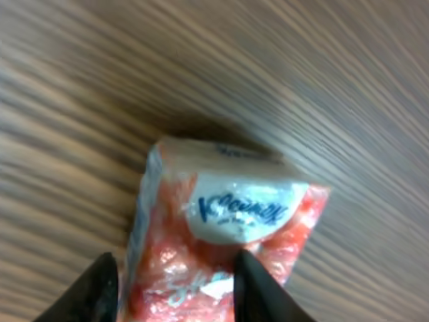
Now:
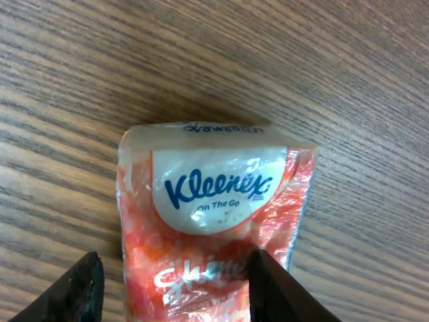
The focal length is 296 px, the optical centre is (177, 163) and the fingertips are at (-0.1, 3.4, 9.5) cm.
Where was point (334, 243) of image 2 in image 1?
[334, 257]
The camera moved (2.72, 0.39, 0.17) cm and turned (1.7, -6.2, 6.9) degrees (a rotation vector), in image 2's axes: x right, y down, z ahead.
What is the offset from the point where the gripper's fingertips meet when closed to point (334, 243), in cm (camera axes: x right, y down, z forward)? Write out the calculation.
Same point in image 1: (334, 257)
Lens distortion: small
Corrected for the turn = (334, 257) rotated by (-1.7, 6.2, -6.9) degrees = (391, 250)
Shift in x = 391 − 334 = 57 px
Pixels from centre = 391 − 177 = 214 px
Depth = (focal length × move right − pixels from centre × move ahead) / shift = (296 × 2.72 − 214 × 0.17) / 57 = (805.12 − 36.38) / 57 = 768.74 / 57 = 13.5 cm
Right of the camera = (x − centre x) × depth / focal length = (334 − 177) × 13.5 / 296 = 7.2 cm
Down from the camera = (y − centre y) × depth / focal length = (243 − 163) × 13.5 / 296 = 3.6 cm
Offset = (right, down, depth) − fingertips = (7.2, 3.6, 13.5) − (-0.1, 3.4, 9.5) = (7.3, 0.2, 4.0) cm
Would the fingertips close on that exact spot? no
